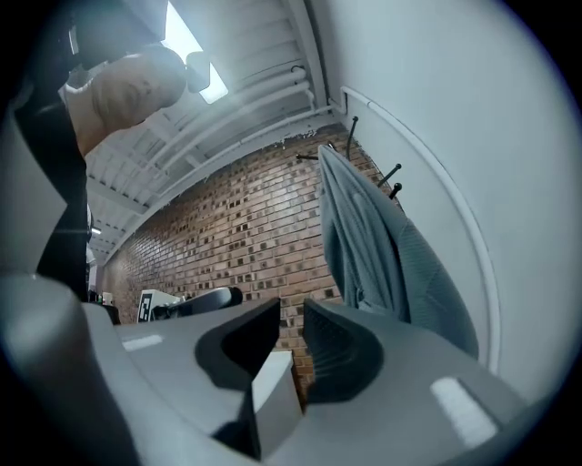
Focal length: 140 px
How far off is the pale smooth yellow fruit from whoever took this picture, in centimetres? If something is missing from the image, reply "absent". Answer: absent
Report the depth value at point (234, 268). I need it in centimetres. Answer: Somewhere near 89.3 cm.
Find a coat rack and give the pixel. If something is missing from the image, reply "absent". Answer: (352, 127)
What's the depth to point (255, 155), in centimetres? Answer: The depth is 122.8 cm.
